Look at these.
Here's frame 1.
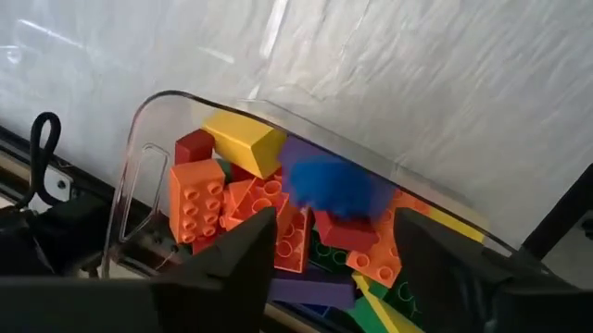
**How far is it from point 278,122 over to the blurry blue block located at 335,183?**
About 0.082 m, straight-line.

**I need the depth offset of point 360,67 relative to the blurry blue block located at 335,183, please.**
By about 0.054 m.

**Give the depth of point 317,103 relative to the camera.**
The depth is 0.247 m.

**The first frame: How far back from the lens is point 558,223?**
Roughly 0.229 m.

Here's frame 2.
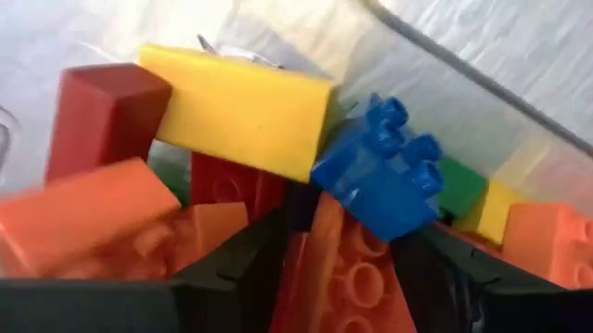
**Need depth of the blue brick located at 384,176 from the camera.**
I'd say 0.081 m.

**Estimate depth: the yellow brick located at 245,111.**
0.085 m, roughly.

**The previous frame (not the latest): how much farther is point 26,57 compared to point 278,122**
About 0.073 m further away.

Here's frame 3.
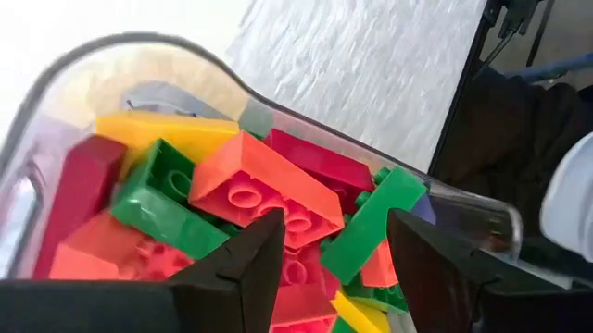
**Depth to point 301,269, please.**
Somewhere near 0.155 m.

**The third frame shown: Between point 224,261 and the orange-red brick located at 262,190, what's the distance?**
Approximately 0.057 m.

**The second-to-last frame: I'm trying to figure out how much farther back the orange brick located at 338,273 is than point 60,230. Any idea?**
Close to 0.031 m.

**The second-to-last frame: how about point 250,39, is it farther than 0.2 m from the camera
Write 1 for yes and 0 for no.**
0

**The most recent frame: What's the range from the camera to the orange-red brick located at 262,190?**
The depth is 0.122 m.

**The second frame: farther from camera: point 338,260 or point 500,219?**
Point 500,219 is more distant.

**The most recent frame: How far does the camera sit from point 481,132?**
Estimated at 0.576 m.

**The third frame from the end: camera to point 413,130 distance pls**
Roughly 0.235 m from the viewpoint.

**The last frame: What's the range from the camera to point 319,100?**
Roughly 0.230 m.

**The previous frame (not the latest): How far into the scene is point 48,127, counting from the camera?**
It's about 0.137 m away.

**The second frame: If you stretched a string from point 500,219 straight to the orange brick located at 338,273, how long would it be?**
~0.078 m

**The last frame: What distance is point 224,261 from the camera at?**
Close to 0.067 m.

